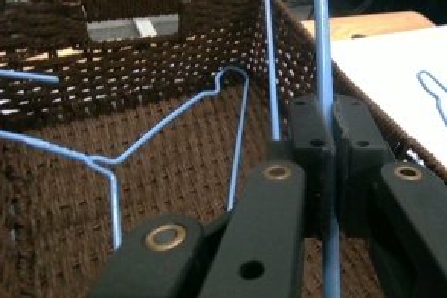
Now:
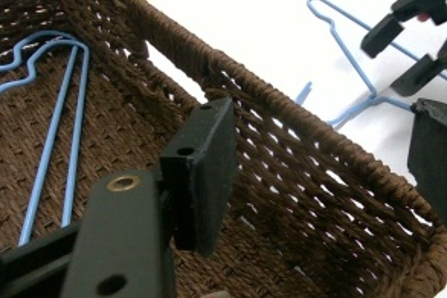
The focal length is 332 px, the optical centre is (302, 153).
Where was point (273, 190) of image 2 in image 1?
hidden
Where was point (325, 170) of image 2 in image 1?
out of view
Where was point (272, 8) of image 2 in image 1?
[390, 75]
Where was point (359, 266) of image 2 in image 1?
out of view
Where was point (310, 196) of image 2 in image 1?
out of view
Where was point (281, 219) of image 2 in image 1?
hidden
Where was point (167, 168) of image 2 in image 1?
on the gripper
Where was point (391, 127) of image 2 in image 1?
out of view
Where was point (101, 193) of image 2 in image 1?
on the gripper
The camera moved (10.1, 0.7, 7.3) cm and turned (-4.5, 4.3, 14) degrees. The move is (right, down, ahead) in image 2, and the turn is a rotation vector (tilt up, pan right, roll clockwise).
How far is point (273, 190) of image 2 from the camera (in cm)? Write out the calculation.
Same point in image 1: hidden, so can't triangulate
Depth ≈ 19.4 cm
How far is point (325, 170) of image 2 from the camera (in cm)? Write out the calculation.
Same point in image 1: out of view, so can't triangulate
Depth ≈ 15.6 cm
